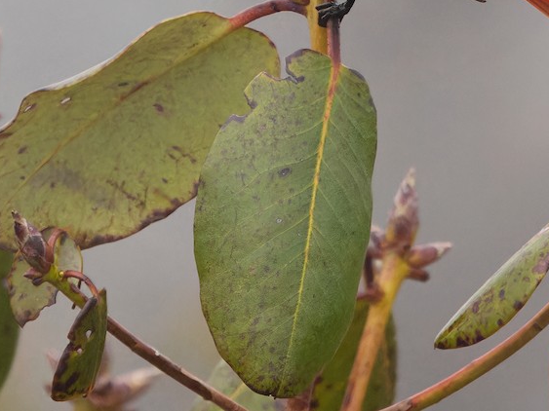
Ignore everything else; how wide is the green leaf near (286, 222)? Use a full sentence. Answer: The breadth of the green leaf near (286, 222) is about 0.036m.
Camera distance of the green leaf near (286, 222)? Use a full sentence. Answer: The depth of the green leaf near (286, 222) is 0.387m.
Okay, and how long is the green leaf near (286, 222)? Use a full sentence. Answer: Physically, the green leaf near (286, 222) is about 0.071m in length.
